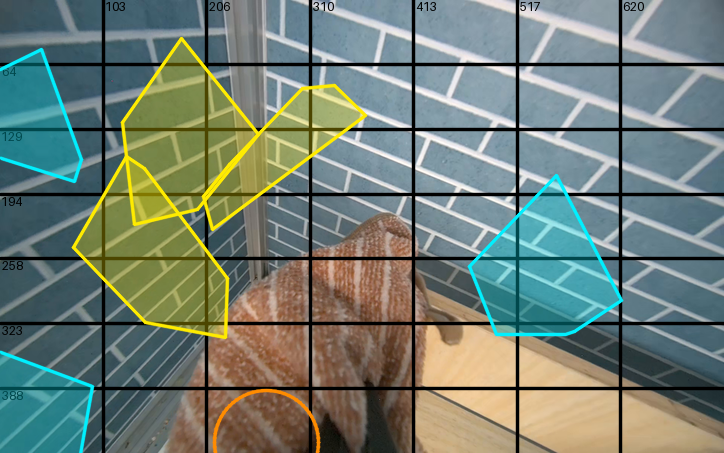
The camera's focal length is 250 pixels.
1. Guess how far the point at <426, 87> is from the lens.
293 mm
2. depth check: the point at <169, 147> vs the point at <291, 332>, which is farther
the point at <169, 147>
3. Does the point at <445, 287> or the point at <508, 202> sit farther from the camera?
the point at <445, 287>
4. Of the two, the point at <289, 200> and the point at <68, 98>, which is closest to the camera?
the point at <68, 98>
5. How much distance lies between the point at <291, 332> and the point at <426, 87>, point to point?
303 mm
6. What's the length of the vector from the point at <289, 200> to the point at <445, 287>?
317 mm
